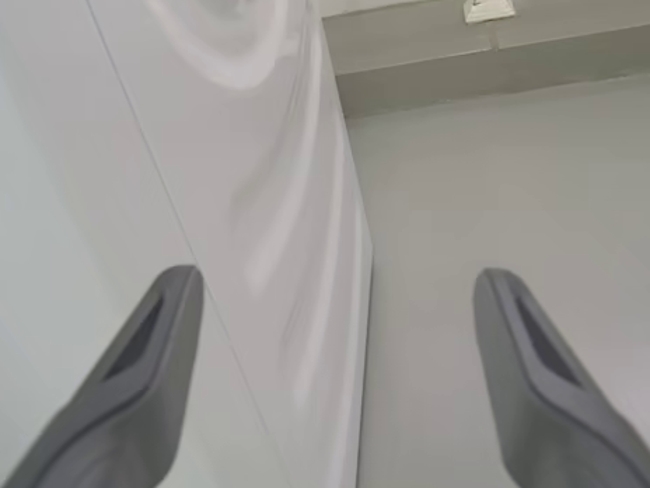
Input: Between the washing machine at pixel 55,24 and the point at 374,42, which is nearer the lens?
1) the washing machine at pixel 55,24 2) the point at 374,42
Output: 1
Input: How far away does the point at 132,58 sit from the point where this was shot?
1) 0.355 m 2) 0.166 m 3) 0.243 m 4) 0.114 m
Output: 3
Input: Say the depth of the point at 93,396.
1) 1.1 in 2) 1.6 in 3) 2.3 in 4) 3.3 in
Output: 4
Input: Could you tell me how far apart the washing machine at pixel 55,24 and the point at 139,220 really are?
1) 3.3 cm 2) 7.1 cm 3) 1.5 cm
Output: 2
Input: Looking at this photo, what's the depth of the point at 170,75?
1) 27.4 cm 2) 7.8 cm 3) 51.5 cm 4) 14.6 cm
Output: 1
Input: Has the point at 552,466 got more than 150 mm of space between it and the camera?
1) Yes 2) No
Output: 2
